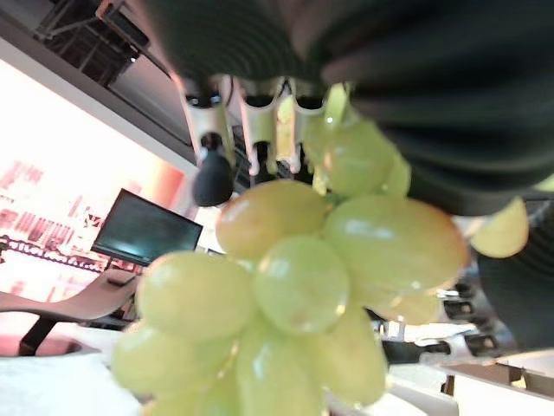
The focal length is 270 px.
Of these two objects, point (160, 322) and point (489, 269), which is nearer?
point (160, 322)

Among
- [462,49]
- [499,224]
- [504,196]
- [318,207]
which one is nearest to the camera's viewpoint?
[462,49]

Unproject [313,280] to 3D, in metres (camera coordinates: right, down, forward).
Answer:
(0.008, 0.014, 0.070)

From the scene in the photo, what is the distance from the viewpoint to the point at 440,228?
7.2 cm

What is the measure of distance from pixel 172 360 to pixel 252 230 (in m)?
0.044

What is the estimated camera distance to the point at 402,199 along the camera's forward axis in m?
0.078

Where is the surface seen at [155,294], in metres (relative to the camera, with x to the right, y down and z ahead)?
(-0.035, 0.019, 0.074)

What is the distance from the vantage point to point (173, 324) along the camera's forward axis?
0.241 ft

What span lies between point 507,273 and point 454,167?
0.143 m

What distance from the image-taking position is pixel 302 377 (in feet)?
0.244

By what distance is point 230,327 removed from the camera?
75 mm

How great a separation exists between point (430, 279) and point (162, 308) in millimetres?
72

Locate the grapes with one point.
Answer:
[294, 287]

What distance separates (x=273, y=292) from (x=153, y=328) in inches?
1.44

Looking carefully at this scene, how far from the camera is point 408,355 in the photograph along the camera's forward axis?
0.163 m

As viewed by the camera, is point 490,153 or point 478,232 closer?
point 490,153

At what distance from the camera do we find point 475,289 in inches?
6.77

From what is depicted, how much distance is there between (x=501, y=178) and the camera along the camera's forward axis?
64mm
